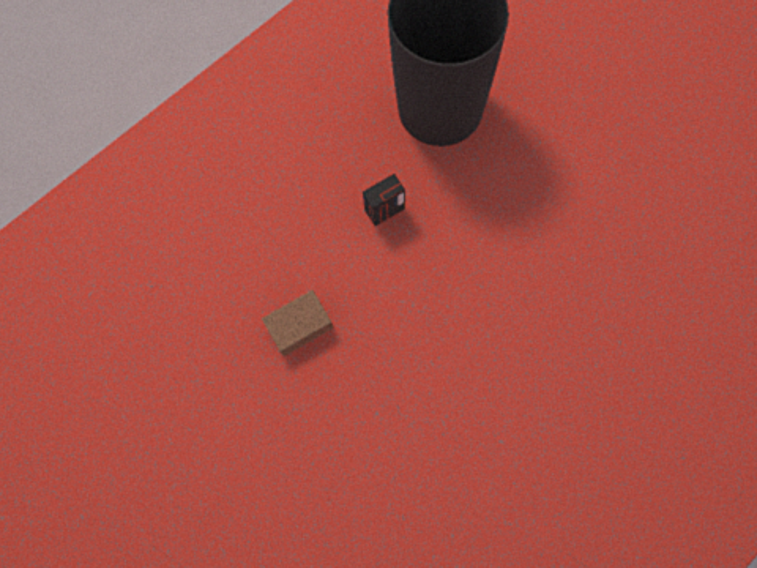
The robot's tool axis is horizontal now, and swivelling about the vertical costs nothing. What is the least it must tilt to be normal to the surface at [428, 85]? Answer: about 2 degrees
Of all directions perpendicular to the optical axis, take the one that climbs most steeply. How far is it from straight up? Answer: about 73 degrees
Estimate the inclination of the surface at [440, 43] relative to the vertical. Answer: about 3 degrees
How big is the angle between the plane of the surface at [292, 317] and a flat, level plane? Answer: about 0 degrees
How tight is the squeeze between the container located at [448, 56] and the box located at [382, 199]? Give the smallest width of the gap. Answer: about 2.5 in
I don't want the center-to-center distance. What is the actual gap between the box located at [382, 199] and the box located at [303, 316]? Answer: about 3.7 in
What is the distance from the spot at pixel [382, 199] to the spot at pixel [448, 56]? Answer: about 7.5 in
